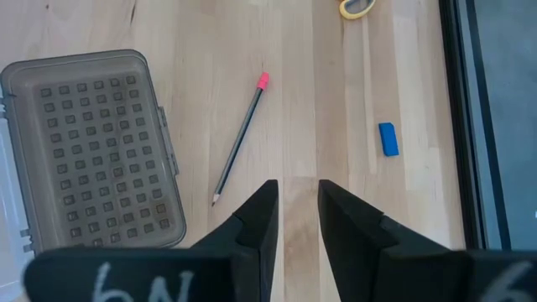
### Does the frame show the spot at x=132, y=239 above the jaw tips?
No.

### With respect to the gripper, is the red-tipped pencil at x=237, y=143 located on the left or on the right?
Pretty sure it's left.

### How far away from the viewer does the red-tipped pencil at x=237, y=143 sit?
Somewhere near 339 mm.

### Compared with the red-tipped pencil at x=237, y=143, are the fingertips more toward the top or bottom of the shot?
The fingertips are closer to the bottom edge than the red-tipped pencil at x=237, y=143.

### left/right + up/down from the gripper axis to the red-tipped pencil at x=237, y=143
It's 47 mm to the left and 55 mm down.

